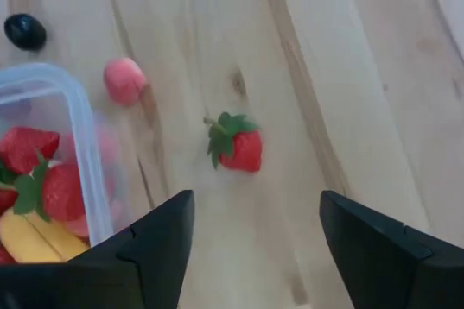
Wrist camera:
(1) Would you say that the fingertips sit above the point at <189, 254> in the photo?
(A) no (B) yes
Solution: (B) yes
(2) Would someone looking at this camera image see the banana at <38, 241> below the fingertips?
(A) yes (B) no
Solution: (A) yes
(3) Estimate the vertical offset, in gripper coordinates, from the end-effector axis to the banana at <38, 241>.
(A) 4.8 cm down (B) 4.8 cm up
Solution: (A) 4.8 cm down
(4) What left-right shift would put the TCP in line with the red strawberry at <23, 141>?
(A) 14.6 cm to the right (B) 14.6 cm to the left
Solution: (B) 14.6 cm to the left
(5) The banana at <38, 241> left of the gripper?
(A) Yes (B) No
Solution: (A) Yes
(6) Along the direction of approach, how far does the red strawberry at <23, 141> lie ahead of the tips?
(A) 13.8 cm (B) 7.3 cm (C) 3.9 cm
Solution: (B) 7.3 cm
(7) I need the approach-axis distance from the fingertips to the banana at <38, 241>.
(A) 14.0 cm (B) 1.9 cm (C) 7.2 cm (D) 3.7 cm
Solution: (D) 3.7 cm
